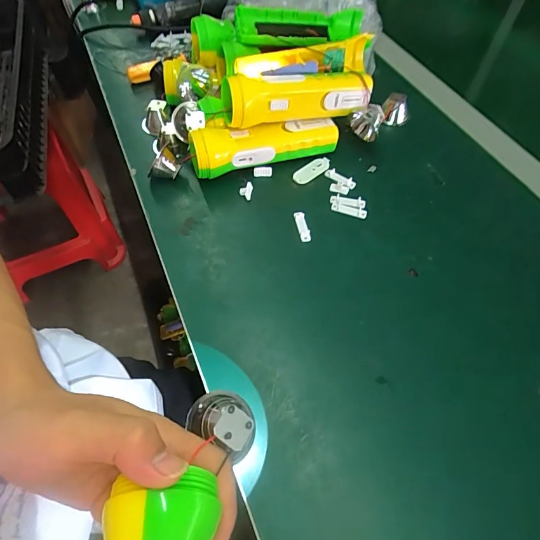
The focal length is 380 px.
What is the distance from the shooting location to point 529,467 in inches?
10.49

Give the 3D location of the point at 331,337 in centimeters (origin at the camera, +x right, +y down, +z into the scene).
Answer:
(5.2, 5.8, 32.4)

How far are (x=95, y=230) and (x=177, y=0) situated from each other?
2.664 feet

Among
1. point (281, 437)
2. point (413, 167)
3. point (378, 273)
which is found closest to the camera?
point (281, 437)

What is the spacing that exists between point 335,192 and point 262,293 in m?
0.147

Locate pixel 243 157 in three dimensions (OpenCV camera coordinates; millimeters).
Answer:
(-29, -119, 402)

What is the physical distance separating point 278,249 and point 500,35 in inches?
36.45

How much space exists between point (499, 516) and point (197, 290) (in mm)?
280

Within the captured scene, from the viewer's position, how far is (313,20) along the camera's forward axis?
470 mm

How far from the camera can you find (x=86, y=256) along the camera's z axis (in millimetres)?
1236

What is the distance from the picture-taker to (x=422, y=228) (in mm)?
395

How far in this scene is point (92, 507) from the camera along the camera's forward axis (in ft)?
0.687

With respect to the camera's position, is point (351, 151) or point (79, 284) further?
point (79, 284)

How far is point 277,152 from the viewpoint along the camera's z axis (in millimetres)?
416

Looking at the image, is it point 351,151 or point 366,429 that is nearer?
point 366,429

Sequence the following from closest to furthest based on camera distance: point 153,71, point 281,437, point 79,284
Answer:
point 281,437
point 153,71
point 79,284

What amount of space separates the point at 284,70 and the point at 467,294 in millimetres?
295

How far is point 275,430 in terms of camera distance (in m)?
0.285

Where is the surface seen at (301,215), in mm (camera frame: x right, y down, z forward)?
(32, -56, 389)

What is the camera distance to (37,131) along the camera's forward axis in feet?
2.867

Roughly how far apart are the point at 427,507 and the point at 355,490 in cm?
4.9

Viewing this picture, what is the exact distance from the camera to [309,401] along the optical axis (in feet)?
0.973

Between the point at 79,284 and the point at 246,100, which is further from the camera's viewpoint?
the point at 79,284
